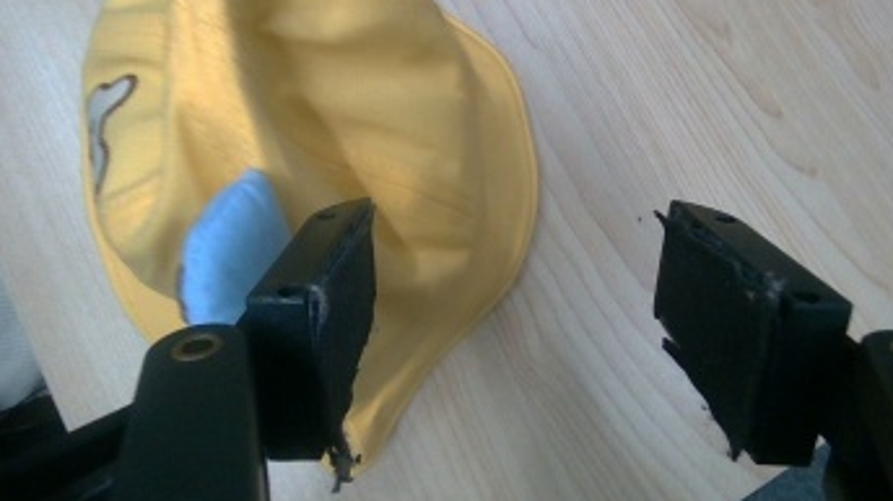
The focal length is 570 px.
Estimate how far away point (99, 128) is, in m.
0.167
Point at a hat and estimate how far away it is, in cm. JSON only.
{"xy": [284, 68], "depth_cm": 15.7}
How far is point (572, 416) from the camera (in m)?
0.249
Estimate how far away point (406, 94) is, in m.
0.179
